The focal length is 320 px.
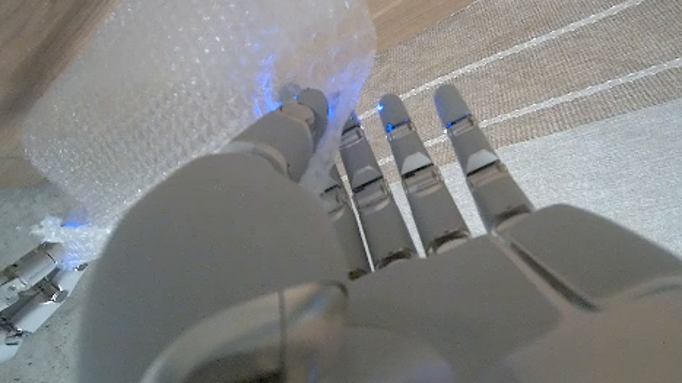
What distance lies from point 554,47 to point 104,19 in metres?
0.662

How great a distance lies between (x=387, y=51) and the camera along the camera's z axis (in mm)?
697

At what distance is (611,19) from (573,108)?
0.141 meters

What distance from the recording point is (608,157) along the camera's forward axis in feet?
1.803

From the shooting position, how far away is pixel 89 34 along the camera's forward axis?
1.142 feet

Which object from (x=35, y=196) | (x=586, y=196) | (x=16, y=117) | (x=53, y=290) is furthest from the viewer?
(x=35, y=196)

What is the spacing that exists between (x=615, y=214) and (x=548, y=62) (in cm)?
28.5

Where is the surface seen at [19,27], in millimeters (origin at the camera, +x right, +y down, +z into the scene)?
(-286, -136, 310)

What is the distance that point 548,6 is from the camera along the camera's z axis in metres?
0.545

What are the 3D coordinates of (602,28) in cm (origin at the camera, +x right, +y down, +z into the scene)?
(44.7, -25.6, 51.5)

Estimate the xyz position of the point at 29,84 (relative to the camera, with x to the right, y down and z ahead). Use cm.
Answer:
(-36.0, -11.6, 40.4)

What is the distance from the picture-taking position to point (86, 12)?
0.319 metres

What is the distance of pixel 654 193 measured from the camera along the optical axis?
528 mm

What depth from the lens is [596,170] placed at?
0.561 m

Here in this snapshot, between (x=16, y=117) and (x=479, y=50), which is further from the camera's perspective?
(x=479, y=50)

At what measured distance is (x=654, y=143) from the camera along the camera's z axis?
51.4 cm

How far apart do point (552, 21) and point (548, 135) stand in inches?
7.36

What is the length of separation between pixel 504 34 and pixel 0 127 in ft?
2.663

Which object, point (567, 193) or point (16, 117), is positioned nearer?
point (16, 117)

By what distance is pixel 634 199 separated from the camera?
1.784ft

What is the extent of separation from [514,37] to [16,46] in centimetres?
69.8

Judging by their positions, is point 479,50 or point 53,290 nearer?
point 53,290

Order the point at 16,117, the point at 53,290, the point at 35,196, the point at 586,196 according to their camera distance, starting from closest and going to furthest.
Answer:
the point at 53,290, the point at 16,117, the point at 586,196, the point at 35,196
